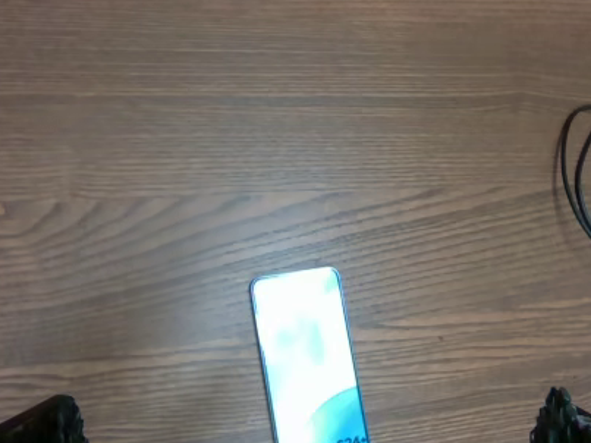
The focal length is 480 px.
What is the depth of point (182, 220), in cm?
38.9
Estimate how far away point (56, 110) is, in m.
0.378
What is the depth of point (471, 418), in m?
0.424
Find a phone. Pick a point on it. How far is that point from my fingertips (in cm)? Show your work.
Where the fingertips would meet: pixel (311, 423), depth ≈ 9.5 cm
Phone: pixel (304, 336), depth ≈ 38.9 cm
Ahead = object depth - fingertip depth = 38.9 - 9.5 = 29.4 cm
Right of the fingertips ≈ -0.9 cm
Down from the fingertips ≈ 3.3 cm
Distance = sqrt(ahead^2 + right^2 + down^2) = sqrt(29.4^2 + (-0.9)^2 + 3.3^2) = 29.6 cm
